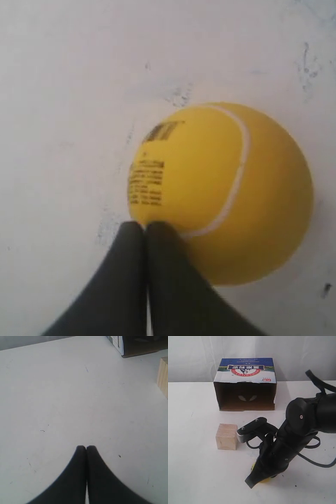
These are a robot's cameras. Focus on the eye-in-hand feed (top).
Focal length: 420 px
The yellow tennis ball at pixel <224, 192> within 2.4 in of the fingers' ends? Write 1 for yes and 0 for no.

1

